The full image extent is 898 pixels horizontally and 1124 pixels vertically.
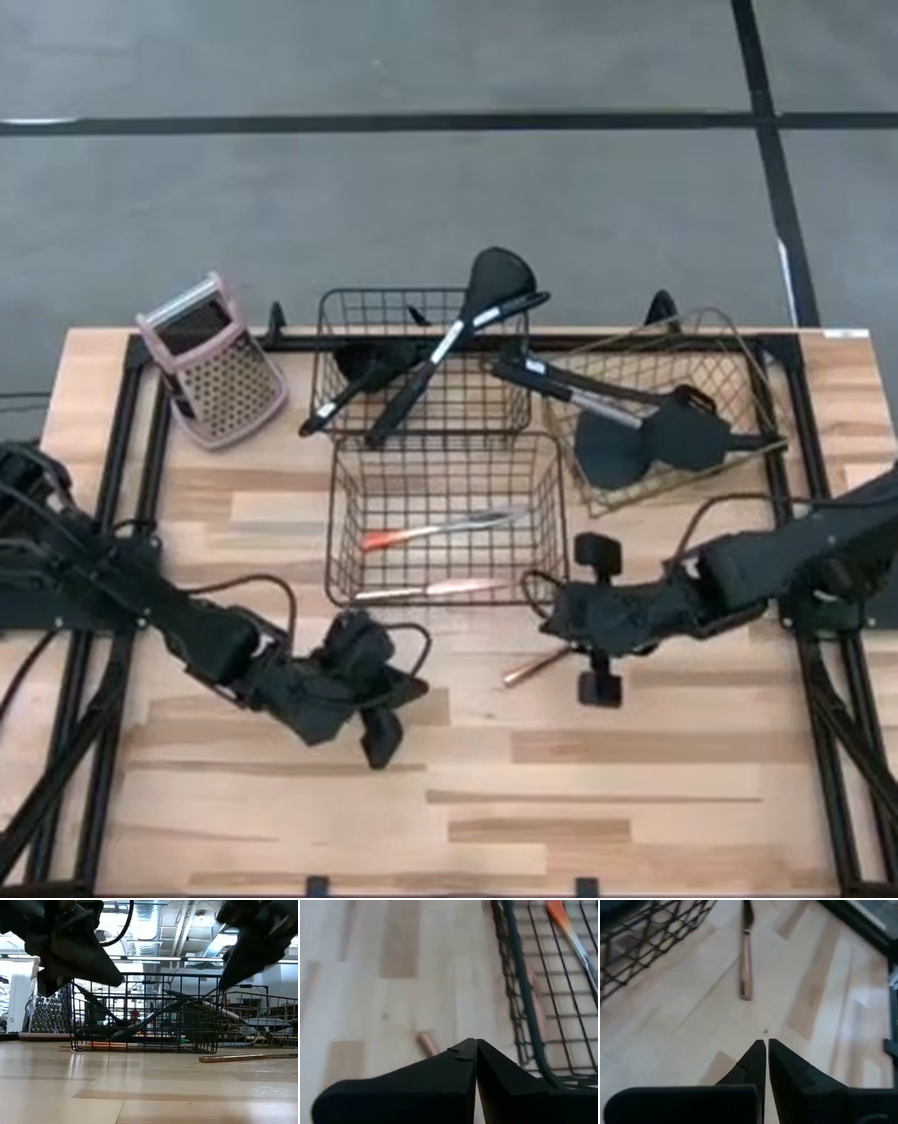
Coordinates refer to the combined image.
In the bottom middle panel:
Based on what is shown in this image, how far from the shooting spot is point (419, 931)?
0.268 m

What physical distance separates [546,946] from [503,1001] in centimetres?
10.3

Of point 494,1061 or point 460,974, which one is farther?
point 460,974

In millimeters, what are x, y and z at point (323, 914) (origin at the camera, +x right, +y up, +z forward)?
(-171, 133, 280)

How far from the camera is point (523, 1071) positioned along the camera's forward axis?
68mm

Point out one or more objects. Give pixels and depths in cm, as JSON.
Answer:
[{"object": "orange-handled knife", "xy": [581, 953], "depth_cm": 24.8}]

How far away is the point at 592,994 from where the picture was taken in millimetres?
233

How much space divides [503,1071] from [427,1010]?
0.166 metres

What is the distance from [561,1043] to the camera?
210mm

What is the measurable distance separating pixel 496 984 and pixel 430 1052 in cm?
11.0

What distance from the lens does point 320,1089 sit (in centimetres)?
19.6

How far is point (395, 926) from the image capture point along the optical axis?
0.892 ft

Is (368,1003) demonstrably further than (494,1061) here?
Yes

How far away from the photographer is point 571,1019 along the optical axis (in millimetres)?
221

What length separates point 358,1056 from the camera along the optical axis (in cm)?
20.8

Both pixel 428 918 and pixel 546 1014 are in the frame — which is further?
pixel 428 918

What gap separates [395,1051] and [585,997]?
22.6 centimetres

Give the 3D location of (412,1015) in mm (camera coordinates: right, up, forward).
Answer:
(-40, -4, 224)
